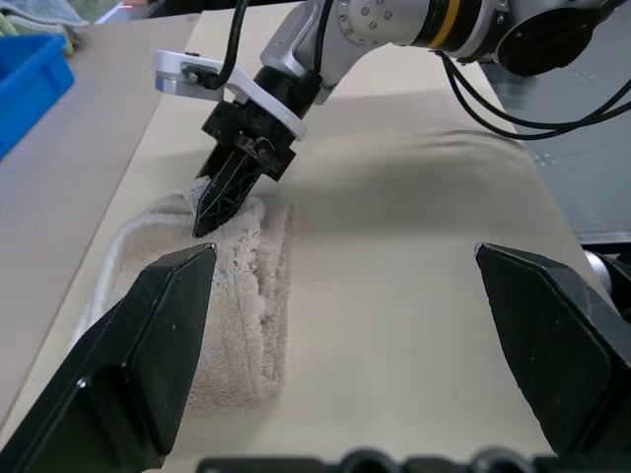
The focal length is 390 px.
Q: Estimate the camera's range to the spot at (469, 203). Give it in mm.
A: 295
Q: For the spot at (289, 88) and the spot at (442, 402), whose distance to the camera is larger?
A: spot at (289, 88)
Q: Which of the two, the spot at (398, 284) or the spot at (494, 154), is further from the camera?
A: spot at (494, 154)
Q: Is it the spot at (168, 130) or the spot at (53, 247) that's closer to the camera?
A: spot at (53, 247)
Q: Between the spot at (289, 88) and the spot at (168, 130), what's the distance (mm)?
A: 189
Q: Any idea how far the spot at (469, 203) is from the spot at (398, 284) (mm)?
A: 94
